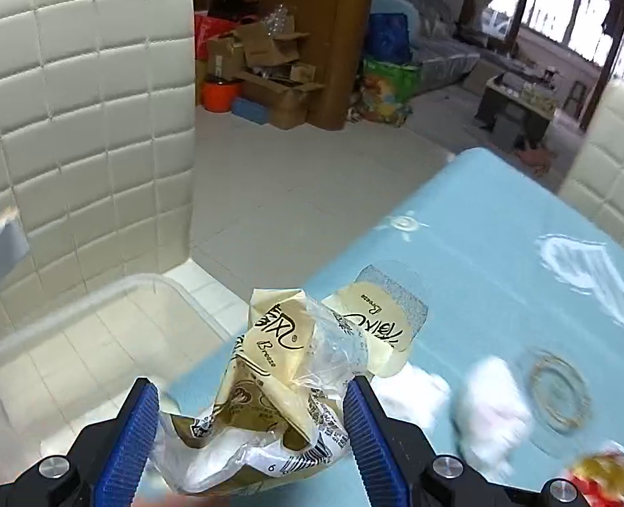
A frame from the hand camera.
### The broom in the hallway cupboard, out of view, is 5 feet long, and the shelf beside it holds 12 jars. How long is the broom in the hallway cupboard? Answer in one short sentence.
The broom is 5 feet long.

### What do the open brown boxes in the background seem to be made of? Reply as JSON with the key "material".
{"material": "cardboard"}

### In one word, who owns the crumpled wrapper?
Unknown

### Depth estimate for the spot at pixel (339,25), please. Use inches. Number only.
75.2

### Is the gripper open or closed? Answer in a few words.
Open, with fingers apart

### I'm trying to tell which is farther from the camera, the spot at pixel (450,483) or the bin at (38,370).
bin at (38,370)

